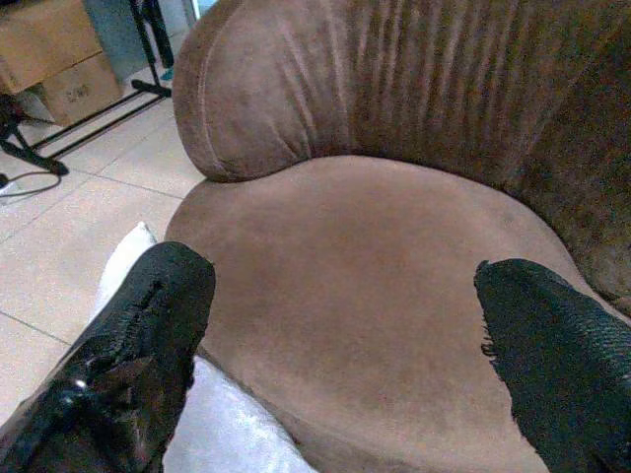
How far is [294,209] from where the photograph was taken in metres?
0.66

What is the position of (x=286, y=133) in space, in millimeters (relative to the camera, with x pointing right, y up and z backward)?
(-57, 186, -755)

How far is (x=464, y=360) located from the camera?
461 millimetres

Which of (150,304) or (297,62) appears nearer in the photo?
(150,304)

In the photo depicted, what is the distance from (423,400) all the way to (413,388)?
1.5 cm

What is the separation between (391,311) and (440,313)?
0.197 feet

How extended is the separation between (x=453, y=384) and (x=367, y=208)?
1.001 feet

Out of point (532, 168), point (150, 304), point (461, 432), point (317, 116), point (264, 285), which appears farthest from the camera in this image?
point (317, 116)

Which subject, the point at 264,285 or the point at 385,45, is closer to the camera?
the point at 264,285

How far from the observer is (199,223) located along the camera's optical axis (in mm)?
674

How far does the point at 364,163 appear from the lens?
78.6 cm

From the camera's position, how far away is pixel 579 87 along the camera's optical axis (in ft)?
1.91

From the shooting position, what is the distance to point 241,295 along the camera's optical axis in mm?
544

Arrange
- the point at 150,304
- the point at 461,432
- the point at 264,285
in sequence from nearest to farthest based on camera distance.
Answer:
the point at 150,304 < the point at 461,432 < the point at 264,285

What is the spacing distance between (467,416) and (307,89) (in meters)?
0.58

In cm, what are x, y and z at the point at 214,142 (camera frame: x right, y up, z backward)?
(-17.8, 15.7, -69.7)

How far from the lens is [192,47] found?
67.0 centimetres

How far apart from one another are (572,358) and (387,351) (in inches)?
16.57

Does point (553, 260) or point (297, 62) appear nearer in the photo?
point (553, 260)

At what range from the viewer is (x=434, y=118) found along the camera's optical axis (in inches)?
28.48

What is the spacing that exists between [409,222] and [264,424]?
1.164 feet

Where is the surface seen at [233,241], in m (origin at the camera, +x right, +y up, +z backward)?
(-0.128, -0.015, -0.614)

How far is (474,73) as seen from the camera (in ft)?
2.19
